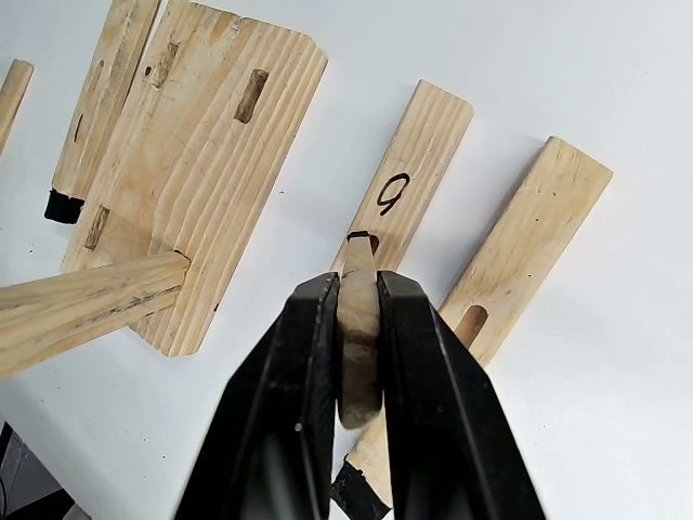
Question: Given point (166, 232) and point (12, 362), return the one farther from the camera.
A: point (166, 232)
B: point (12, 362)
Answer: A: point (166, 232)

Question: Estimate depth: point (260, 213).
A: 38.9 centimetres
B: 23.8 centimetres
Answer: B: 23.8 centimetres

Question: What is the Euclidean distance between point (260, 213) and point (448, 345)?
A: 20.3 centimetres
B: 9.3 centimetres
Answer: A: 20.3 centimetres

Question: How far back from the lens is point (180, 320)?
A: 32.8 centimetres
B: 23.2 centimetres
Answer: B: 23.2 centimetres

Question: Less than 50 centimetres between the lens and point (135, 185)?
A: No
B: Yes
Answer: B: Yes

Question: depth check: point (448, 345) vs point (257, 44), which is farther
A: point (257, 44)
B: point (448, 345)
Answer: A: point (257, 44)

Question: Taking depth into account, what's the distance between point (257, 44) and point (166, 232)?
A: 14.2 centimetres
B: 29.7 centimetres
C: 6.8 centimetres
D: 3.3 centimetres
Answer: A: 14.2 centimetres

